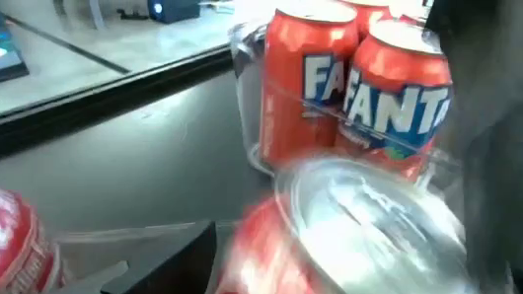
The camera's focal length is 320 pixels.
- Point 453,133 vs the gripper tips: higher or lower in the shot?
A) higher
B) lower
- A
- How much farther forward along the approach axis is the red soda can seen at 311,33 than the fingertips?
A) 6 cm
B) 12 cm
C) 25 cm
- B
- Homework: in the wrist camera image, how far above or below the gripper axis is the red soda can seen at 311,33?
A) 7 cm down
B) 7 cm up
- B
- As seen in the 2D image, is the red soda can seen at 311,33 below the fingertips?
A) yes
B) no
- B
